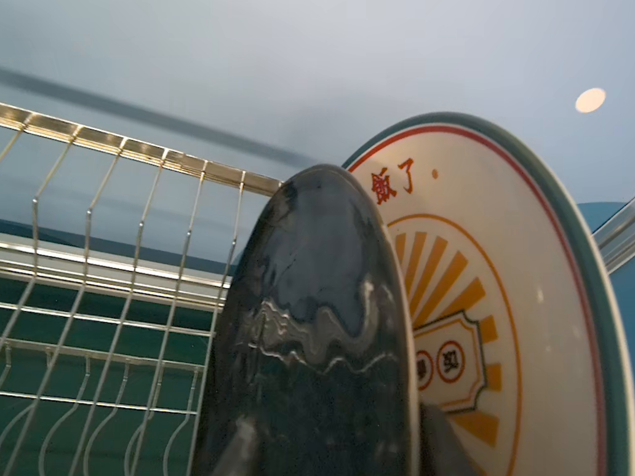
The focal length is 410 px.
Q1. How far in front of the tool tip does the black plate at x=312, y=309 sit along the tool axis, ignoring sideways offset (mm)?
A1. 34 millimeters

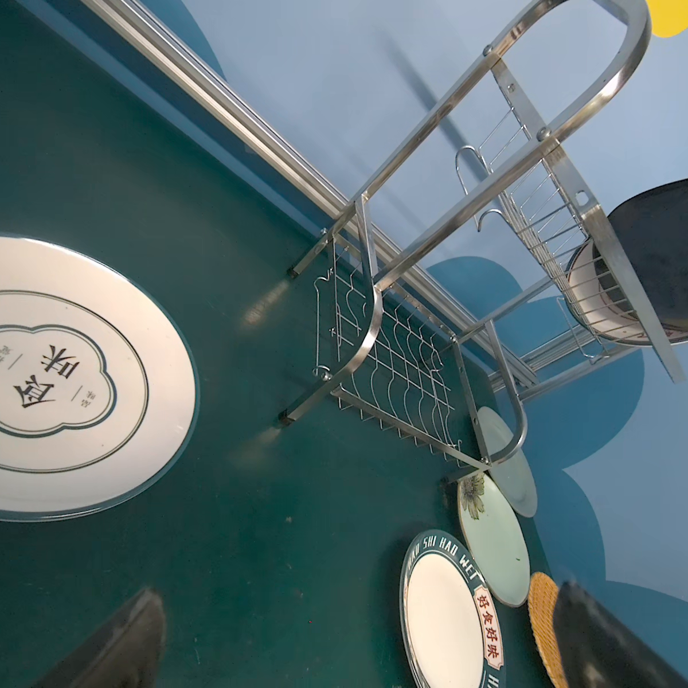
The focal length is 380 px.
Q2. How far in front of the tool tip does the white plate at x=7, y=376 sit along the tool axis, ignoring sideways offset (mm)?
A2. 160 millimeters

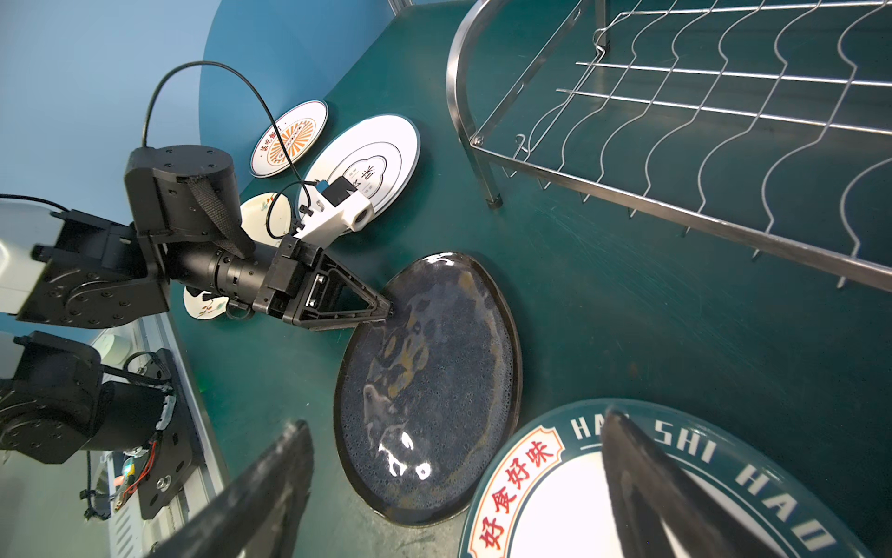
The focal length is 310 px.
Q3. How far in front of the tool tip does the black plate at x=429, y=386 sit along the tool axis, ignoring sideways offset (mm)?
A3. 135 millimeters

